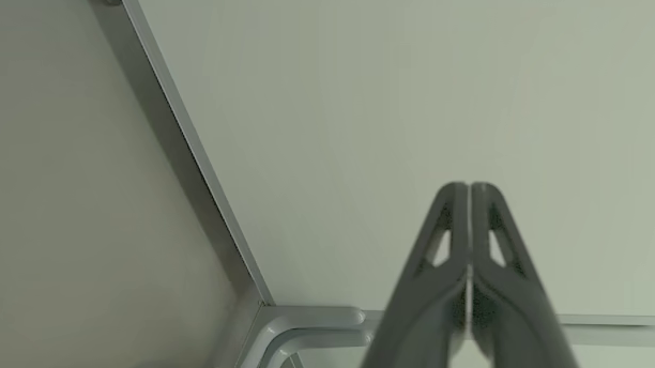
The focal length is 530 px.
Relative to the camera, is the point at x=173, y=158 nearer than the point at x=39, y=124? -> no
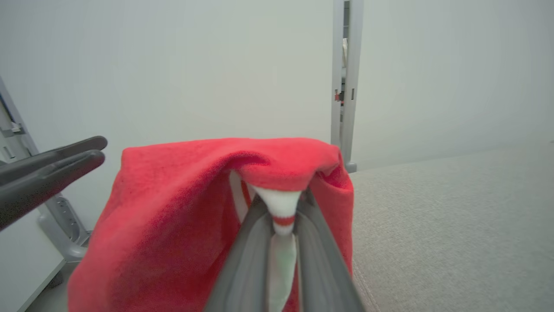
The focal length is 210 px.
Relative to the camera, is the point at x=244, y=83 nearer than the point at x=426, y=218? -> no
